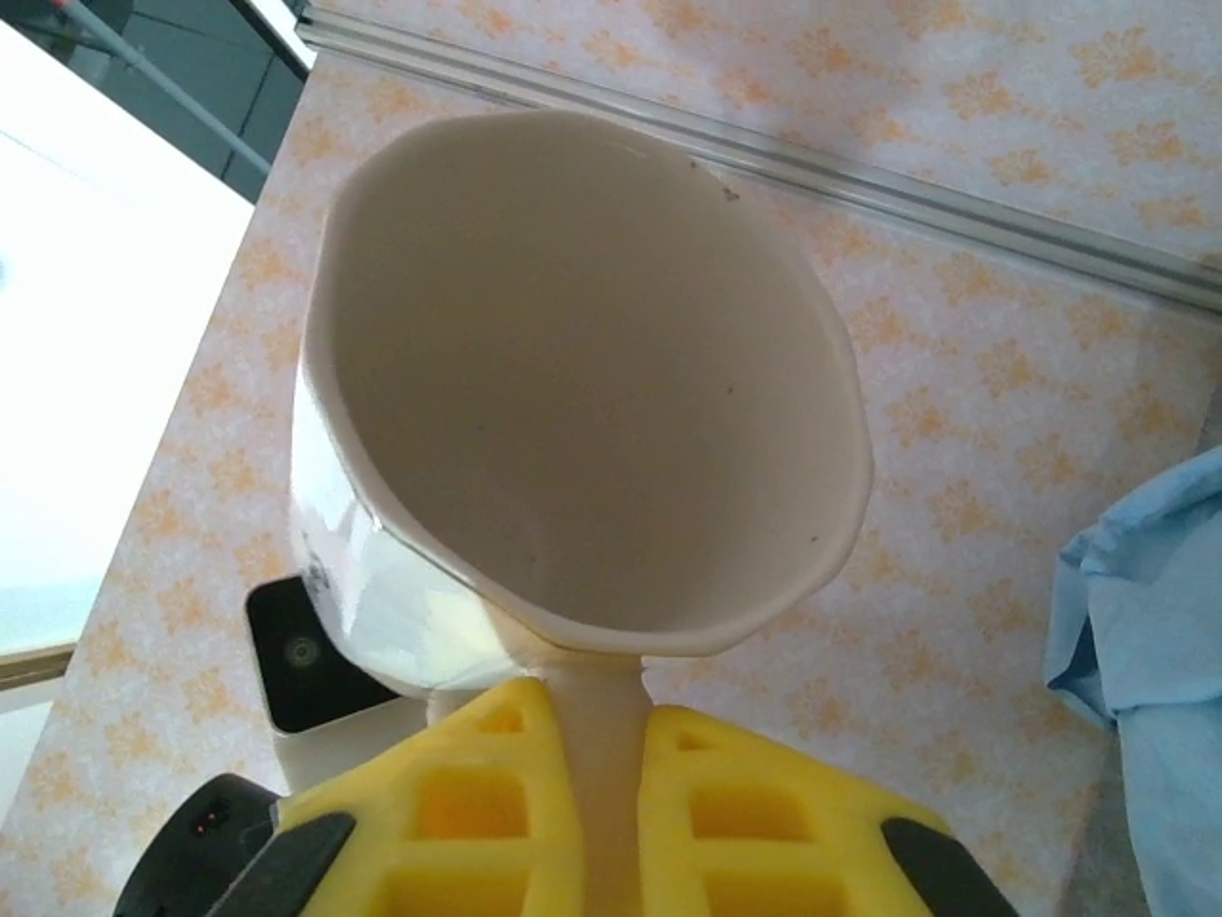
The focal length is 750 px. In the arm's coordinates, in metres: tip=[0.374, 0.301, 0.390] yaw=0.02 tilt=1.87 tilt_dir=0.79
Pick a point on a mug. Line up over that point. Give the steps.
Mug: at (583, 444)
Going straight down, the gripper lands at: (621, 733)
Gap right in the image ~ 0.052 m (measured in the arm's xy plane; from this camera angle, the point appears left of the landing spot)
Gap up in the image ~ 0.049 m
Image right, in the arm's axes = (cos(yaw), sin(yaw)) = (cos(0.02), sin(0.02)) = (1.000, 0.020)
Image up, in the arm's axes = (-sin(yaw), cos(yaw)) = (-0.020, 1.000)
Move = gap right * image right + gap up * image up = 0.052 * (1.000, 0.020) + 0.049 * (-0.020, 1.000) = (0.051, 0.050) m
Goal = tip + move = (0.374, 0.301) + (0.051, 0.050) = (0.425, 0.351) m
Length of the move = sqrt(0.051**2 + 0.050**2) = 0.071 m
Already lined up (within 0.02 m)? 0.071 >= 0.02, so no
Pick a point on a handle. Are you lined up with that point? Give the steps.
Handle: at (600, 696)
Going straight down, the gripper lands at: (621, 733)
Gap right in the image ~ 0.003 m
Gap up in the image ~ -0.009 m (measured in the arm's xy plane; from this camera angle, the point appears above the landing spot)
Image right, in the arm's axes = (cos(yaw), sin(yaw)) = (cos(0.02), sin(0.02)) = (1.000, 0.020)
Image up, in the arm's axes = (-sin(yaw), cos(yaw)) = (-0.020, 1.000)
Move = gap right * image right + gap up * image up = 0.003 * (1.000, 0.020) + (-0.009) * (-0.020, 1.000) = (0.003, -0.009) m
Goal = tip + move = (0.374, 0.301) + (0.003, -0.009) = (0.377, 0.292) m
Length of the move = sqrt(0.003**2 + (-0.009)**2) = 0.009 m
Lined up (within 0.02 m)? 0.009 < 0.02, so yes
